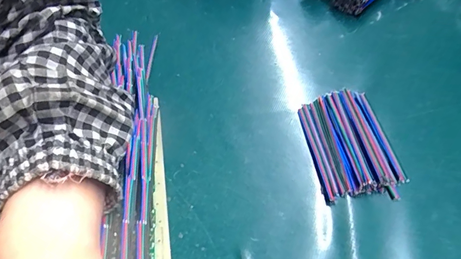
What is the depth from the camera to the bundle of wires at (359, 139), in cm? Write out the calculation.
Edge pixels: (335, 91), (368, 193)
Real span parallel to the image plane ~ 9.0 cm
Apparent span = sqrt((368 - 335)**2 + (193 - 91)**2) = 107 px
Focal length ~ 360 px
Depth = focal length * real span / apparent span = 360 * 9.0 / 107 = 30.3 cm
